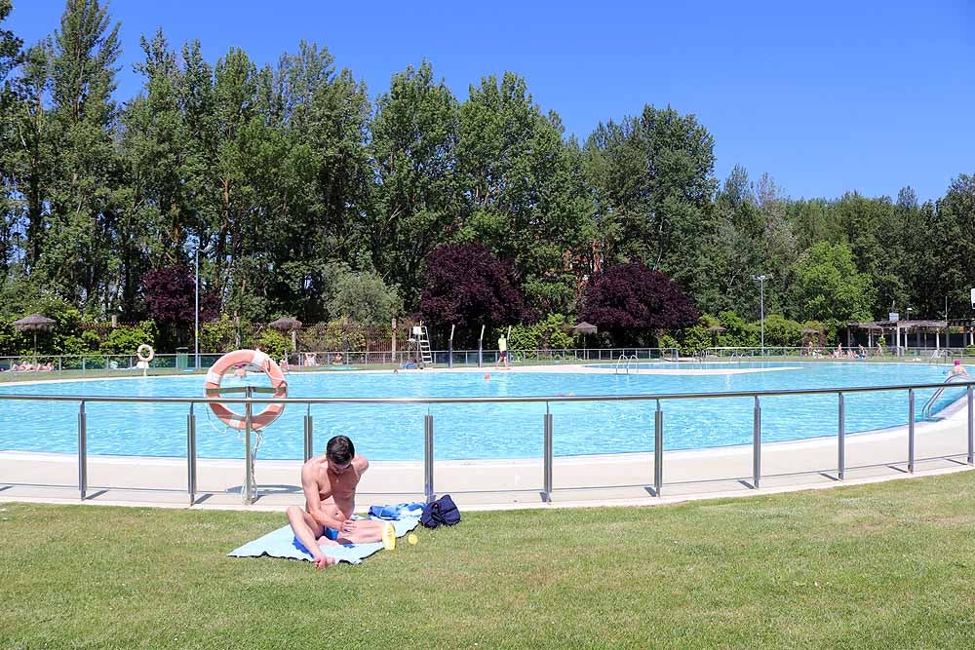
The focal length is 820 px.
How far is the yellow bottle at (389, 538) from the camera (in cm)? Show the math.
Edges: (389, 522), (388, 550)
Real size ≈ 20.9 cm
Apparent size = sqrt((389 - 388)^2 + (550 - 522)^2) = 28 px
Depth = focal length * real size / apparent size = 820 * 20.9 / 28 = 612.1 cm
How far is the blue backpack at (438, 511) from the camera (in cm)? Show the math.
Edges: (421, 515), (460, 515)
Real size ≈ 33.0 cm
Apparent size = 460 - 421 = 39 px
Depth = focal length * real size / apparent size = 820 * 33.0 / 39 = 693.8 cm
